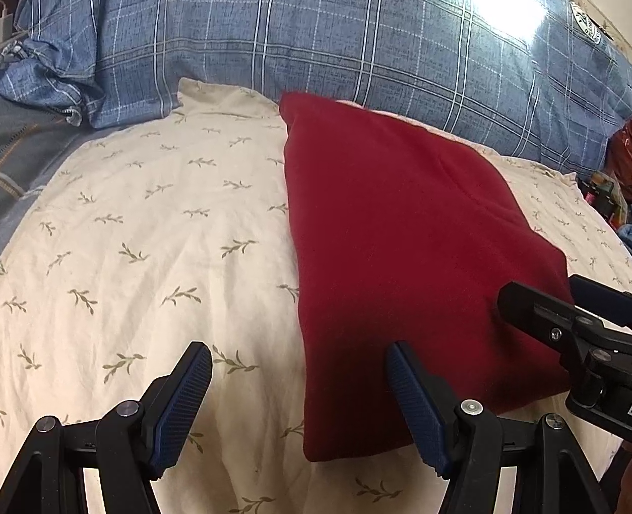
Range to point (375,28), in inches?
roughly 17.0in

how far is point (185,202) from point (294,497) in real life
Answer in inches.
roughly 8.6in

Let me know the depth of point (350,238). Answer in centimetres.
roughly 17.1cm

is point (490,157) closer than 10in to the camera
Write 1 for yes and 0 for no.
0

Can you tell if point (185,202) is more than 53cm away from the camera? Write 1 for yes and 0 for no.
0

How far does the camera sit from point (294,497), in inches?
roughly 4.7in

